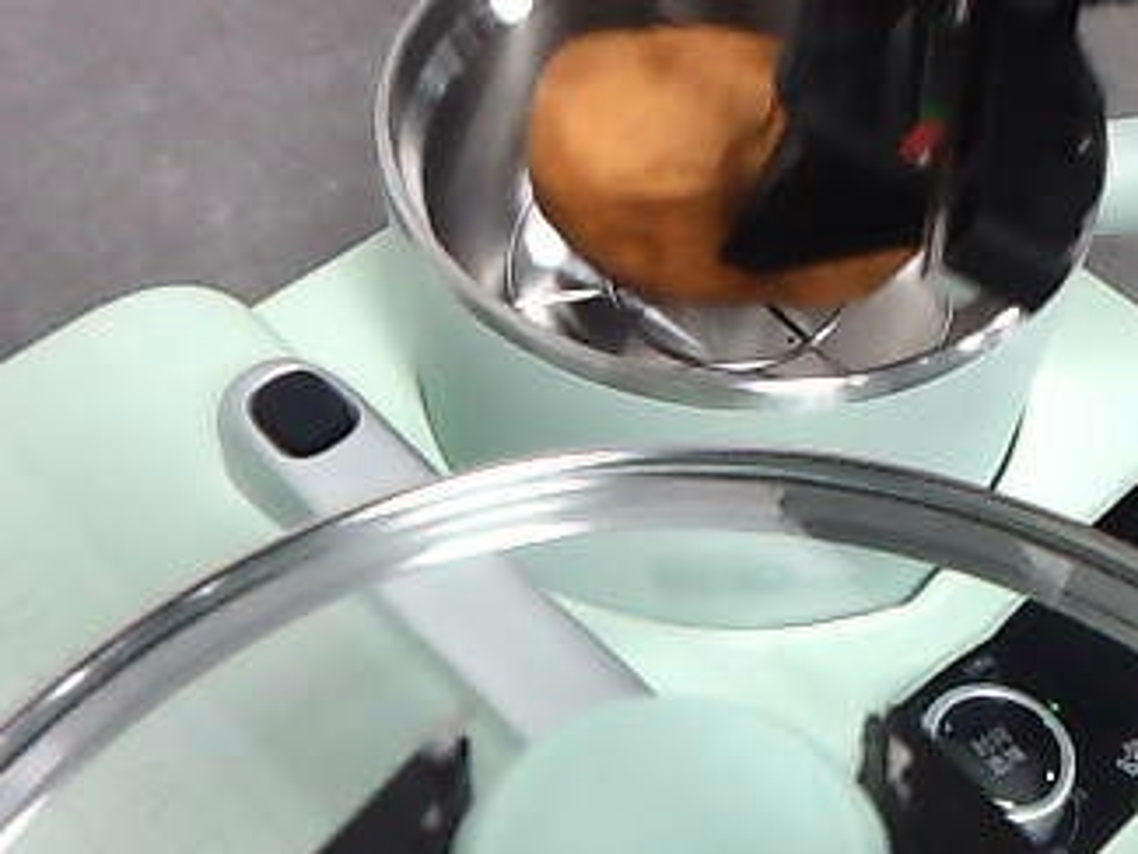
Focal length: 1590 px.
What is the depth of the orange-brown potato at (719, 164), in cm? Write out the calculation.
Physical span ≈ 6.2 cm
Edges: (719, 26), (719, 302)
Span in pixels = 302 - 26 = 276 px
Depth = focal length · physical span / span in pixels = 1590 · 6.2 / 276 = 35.7 cm
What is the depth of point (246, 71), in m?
0.553
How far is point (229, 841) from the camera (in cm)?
29.8
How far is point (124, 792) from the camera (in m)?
0.303
